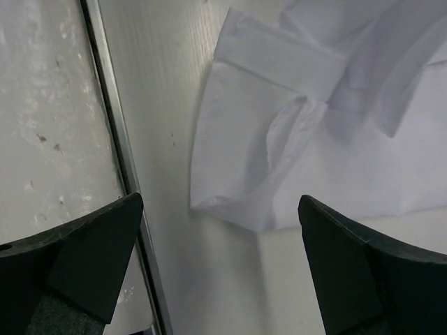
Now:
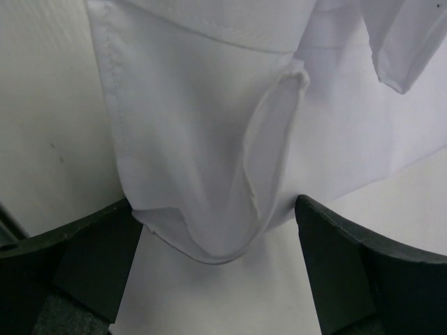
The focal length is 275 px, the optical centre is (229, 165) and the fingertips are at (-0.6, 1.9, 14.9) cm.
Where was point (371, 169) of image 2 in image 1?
[380, 205]
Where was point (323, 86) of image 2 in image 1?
[348, 134]
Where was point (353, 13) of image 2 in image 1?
[375, 92]
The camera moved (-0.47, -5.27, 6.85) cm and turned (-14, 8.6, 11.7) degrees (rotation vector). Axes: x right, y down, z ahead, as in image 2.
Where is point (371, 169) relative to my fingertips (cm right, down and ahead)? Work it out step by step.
Match in image 1: (380, 205)
Lens distortion: small
Corrected for the turn = (380, 205) rotated by (14, -8.6, -11.7) degrees = (329, 112)
Shift in y = 112 - 169 = -57 px
Pixels from centre = 112 - 165 = -53 px
Depth = (focal length * move down - pixels from centre * move ahead) / shift = (275 * (-5.27) - (-53) * 6.85) / (-57) = (-1449.25 - (-363.05)) / (-57) = -1086.2 / (-57) = 19.1 cm
Right of the camera = (x - centre x) * depth / focal length = (371 - 229) * 19.1 / 275 = 9.9 cm
Down from the camera = (y - centre y) * depth / focal length = (169 - 165) * 19.1 / 275 = 0.3 cm
Offset = (right, down, depth) - fingertips = (9.9, 0.3, 19.1) - (-0.6, 1.9, 14.9) = (10.5, -1.6, 4.2) cm
Between the fingers? no
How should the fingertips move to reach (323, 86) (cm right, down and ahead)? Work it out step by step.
Match in image 1: (348, 134)
Lens distortion: small
Corrected for the turn = (348, 134) rotated by (14, -8.6, -11.7) degrees = (292, 46)
Shift in y = 46 - 86 = -40 px
Pixels from centre = 46 - 165 = -119 px
Depth = (focal length * move down - pixels from centre * move ahead) / shift = (275 * (-5.27) - (-119) * 6.85) / (-40) = (-1449.25 - (-815.15)) / (-40) = -634.1 / (-40) = 15.9 cm
Right of the camera = (x - centre x) * depth / focal length = (323 - 229) * 15.9 / 275 = 5.4 cm
Down from the camera = (y - centre y) * depth / focal length = (86 - 165) * 15.9 / 275 = -4.6 cm
Offset = (right, down, depth) - fingertips = (5.4, -4.6, 15.9) - (-0.6, 1.9, 14.9) = (6.0, -6.5, 1.0) cm
Between the fingers? no
